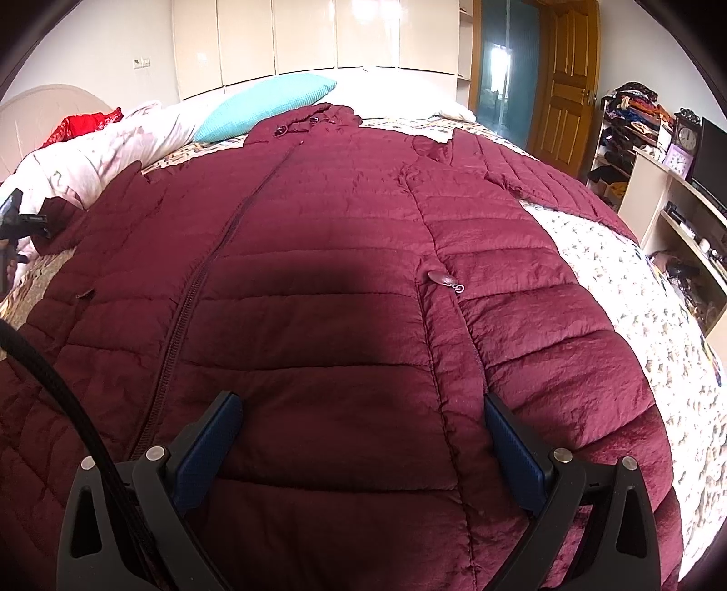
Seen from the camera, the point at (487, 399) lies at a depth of 10.3 centimetres.
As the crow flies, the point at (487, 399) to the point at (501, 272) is 8.8 centimetres.
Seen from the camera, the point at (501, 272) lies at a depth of 15.6 centimetres.
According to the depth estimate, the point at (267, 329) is 13.2 centimetres from the camera.
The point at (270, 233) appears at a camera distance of 18.9 centimetres.
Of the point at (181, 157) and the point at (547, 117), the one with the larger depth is the point at (547, 117).
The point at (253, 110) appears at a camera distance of 59.6 centimetres.
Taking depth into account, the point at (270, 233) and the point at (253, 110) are 69.8 centimetres apart.
